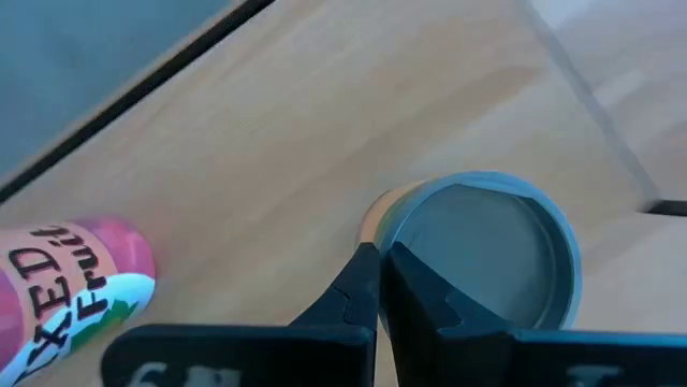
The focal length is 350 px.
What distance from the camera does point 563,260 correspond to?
4.95 inches

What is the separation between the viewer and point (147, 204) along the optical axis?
0.632 ft

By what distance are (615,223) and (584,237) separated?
2.1 cm

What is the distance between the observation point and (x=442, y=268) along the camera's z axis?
0.407 feet

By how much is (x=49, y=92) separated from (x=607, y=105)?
2.636ft

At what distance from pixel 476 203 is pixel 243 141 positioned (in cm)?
12.5

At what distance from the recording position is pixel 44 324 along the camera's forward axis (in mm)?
125

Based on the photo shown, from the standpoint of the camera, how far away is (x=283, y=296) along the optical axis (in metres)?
0.190

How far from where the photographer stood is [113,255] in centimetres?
16.5

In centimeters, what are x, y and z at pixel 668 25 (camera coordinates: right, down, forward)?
(19.9, -10.6, 21.4)

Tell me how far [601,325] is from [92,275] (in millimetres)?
290

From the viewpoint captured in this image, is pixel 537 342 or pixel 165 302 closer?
pixel 537 342

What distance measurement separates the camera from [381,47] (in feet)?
0.592

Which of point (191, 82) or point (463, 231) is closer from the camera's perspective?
point (463, 231)

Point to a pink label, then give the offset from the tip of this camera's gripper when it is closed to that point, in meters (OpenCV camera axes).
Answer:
[70, 281], offset (-0.122, 0.015, 0.029)

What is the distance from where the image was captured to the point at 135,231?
0.627 feet

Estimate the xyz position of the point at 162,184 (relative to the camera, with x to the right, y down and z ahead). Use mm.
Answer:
(-102, -7, 191)

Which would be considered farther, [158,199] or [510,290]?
[158,199]
